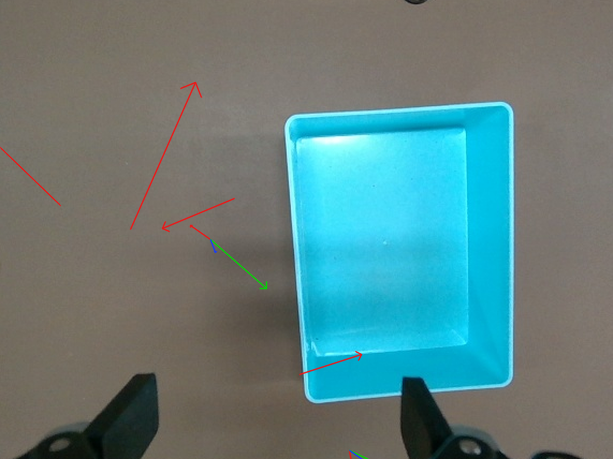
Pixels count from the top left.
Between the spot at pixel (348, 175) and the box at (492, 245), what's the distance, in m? 0.195
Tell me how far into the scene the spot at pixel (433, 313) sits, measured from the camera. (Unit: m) 0.560
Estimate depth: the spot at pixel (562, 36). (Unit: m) 0.524
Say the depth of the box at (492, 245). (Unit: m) 0.492
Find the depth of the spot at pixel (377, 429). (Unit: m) 0.577
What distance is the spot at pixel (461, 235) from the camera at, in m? 0.549
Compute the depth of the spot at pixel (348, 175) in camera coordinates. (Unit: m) 0.537
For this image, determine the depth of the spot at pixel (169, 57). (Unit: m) 0.518
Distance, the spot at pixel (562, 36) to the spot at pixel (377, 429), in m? 0.576
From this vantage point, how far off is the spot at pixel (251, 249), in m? 0.546
